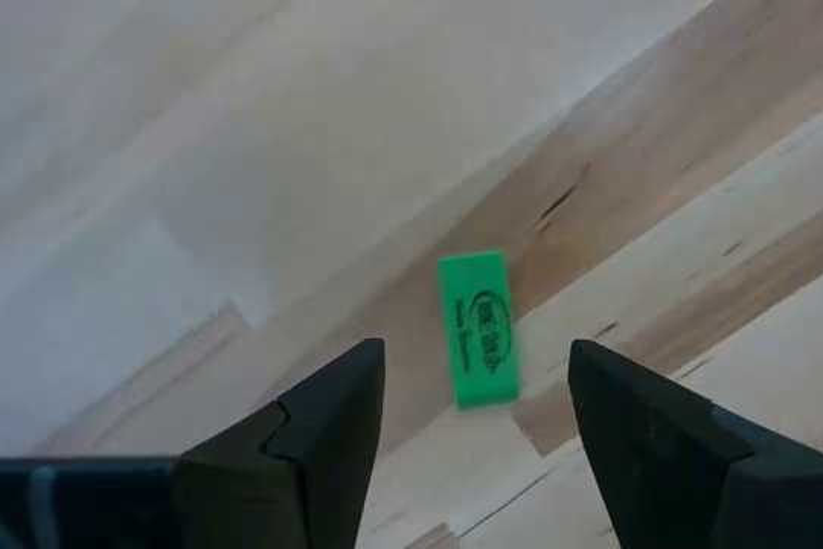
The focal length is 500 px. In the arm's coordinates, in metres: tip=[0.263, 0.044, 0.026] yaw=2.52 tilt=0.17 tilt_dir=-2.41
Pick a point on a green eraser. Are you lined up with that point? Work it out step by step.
Green eraser: pixel (473, 276)
Where the gripper would land: (471, 322)
Gap right in the image ≈ 0.001 m
Gap up in the image ≈ 0.014 m
Image right, in the arm's axes = (cos(yaw), sin(yaw)) = (cos(2.52), sin(2.52)) = (-0.813, 0.582)
Image up, in the arm's axes = (-sin(yaw), cos(yaw)) = (-0.582, -0.813)
Move = gap right · image right + gap up · image up = 0.001 · (-0.813, 0.582) + 0.014 · (-0.582, -0.813) = (-0.009, -0.011) m
Goal = tip + move = (0.263, 0.044) + (-0.009, -0.011) = (0.254, 0.033) m
Length of the move = √((-0.009)² + (-0.011)²) = 0.014 m
Lined up (within 0.02 m)? 0.014 < 0.02, so yes
